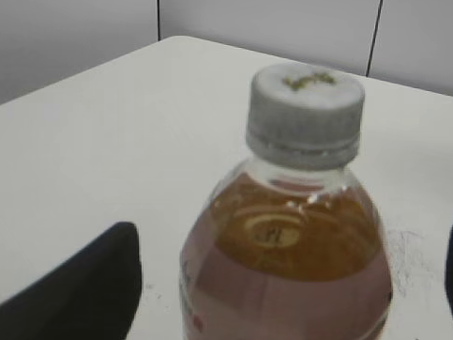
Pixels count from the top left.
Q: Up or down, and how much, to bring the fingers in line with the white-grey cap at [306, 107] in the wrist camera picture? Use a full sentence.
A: In the eye-in-hand camera, the up/down gap between the gripper's aim and the white-grey cap at [306, 107] is 3.9 cm up.
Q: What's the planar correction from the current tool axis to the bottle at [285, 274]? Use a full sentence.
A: Along its own axes, the gripper should go toward the bottle at [285, 274] by 0.2 cm left and 0.1 cm down.
